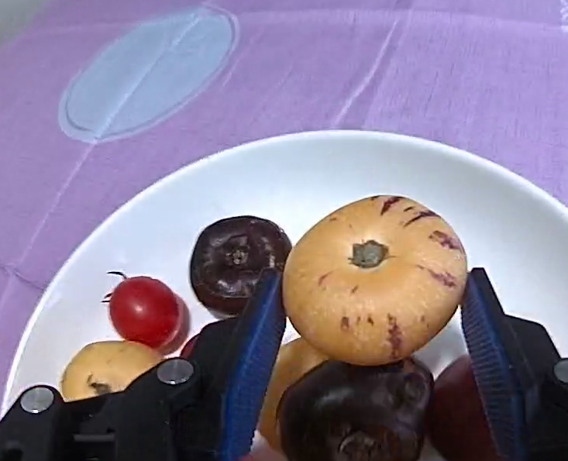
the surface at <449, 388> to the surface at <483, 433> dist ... 17 mm
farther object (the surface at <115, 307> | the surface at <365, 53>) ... the surface at <365, 53>
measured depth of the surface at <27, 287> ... 263 mm
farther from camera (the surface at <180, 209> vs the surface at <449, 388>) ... the surface at <180, 209>
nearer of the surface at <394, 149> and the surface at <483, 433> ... the surface at <483, 433>
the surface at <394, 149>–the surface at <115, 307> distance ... 130 mm
